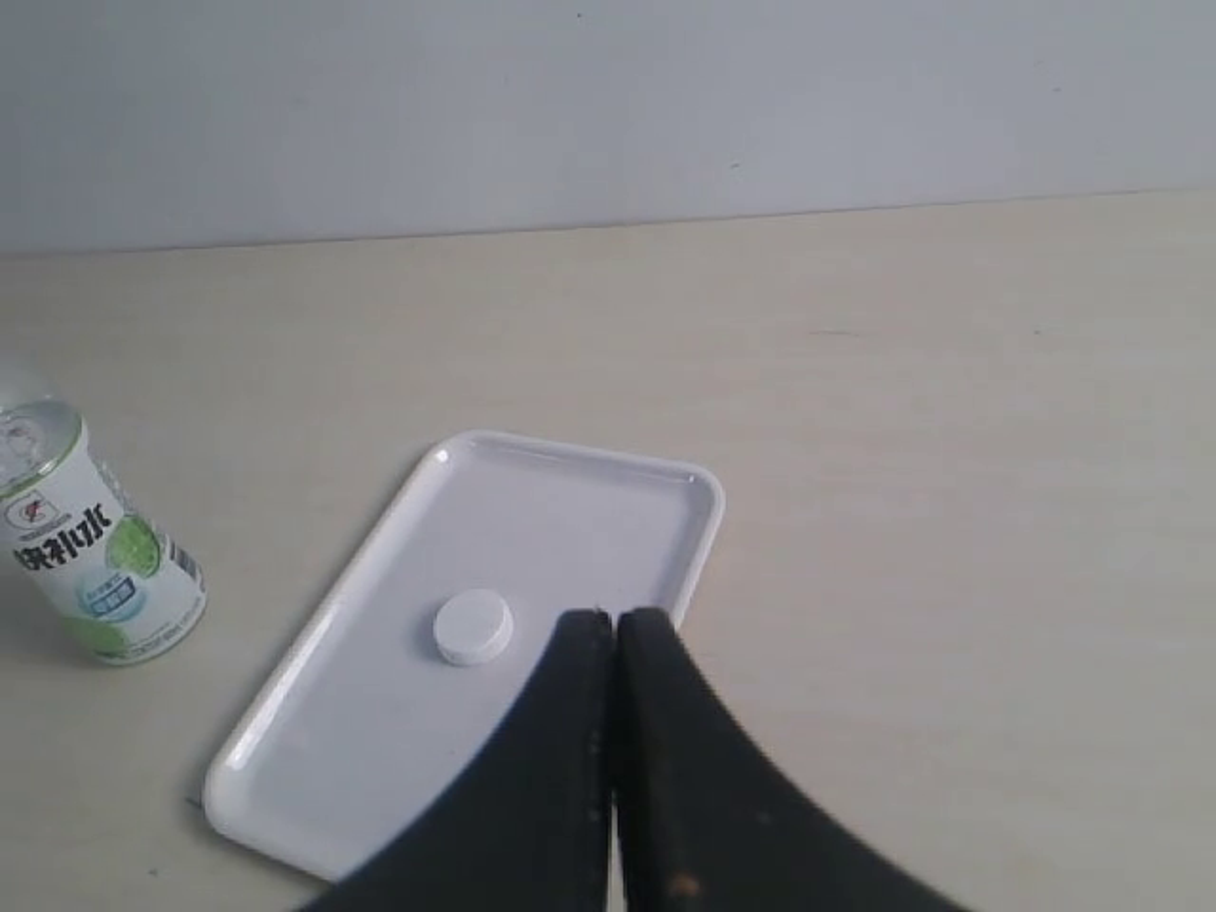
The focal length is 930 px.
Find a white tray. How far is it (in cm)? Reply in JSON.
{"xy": [365, 722], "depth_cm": 46.9}
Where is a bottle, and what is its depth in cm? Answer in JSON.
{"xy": [128, 593], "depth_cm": 49.6}
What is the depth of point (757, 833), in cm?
7.1
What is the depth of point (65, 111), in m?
0.783
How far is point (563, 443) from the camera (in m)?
0.571
